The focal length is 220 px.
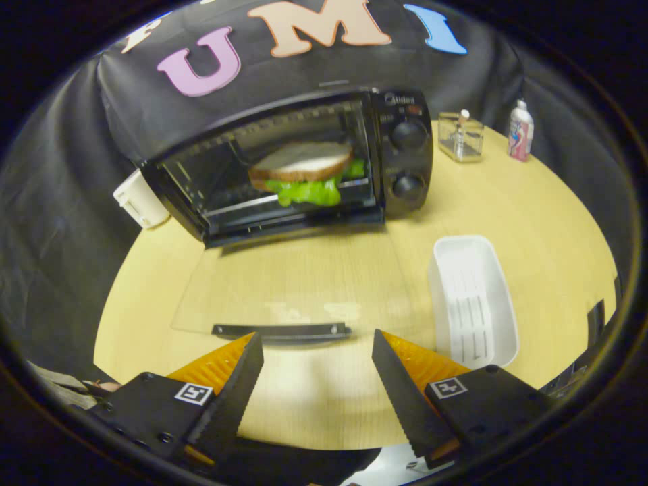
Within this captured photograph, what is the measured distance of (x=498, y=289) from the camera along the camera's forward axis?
0.156 meters

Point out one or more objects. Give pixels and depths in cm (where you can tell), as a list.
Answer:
- small glass jar [461, 137]
- little bottle [520, 131]
- white tray [474, 300]: 18.3 cm
- toaster oven [293, 163]: 24.2 cm
- round wooden table [555, 223]

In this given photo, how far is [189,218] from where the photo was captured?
0.275 metres

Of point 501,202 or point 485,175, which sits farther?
point 485,175

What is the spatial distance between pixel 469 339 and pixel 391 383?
0.126 metres

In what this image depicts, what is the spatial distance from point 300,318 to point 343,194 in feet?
0.575

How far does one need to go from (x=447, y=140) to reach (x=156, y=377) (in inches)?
22.17

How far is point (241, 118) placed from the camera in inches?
6.95

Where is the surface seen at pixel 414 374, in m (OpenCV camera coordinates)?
(0.043, 0.069, 0.079)

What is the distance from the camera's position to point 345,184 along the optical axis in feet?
0.829

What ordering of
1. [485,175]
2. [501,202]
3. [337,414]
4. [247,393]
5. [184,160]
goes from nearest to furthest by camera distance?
[247,393] < [337,414] < [184,160] < [501,202] < [485,175]

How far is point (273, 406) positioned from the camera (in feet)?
0.506

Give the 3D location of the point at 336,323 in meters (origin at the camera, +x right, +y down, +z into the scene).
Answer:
(0.012, 0.086, 0.193)

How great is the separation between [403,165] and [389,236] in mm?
107

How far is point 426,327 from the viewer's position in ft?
0.615

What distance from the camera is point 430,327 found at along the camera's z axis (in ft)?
0.610

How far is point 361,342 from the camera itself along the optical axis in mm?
192

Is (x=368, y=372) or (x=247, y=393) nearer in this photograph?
(x=247, y=393)
